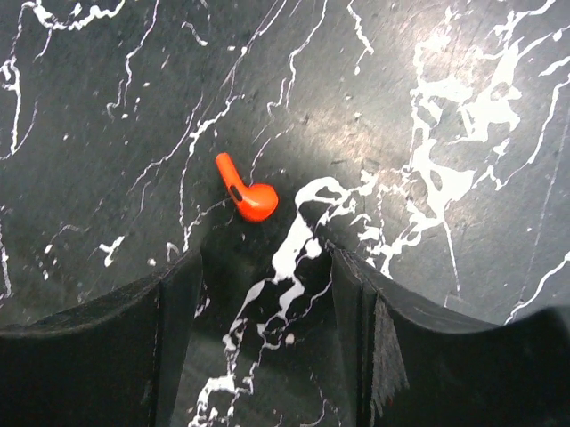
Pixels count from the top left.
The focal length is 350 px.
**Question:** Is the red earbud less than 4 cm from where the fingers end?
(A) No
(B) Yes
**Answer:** (B)

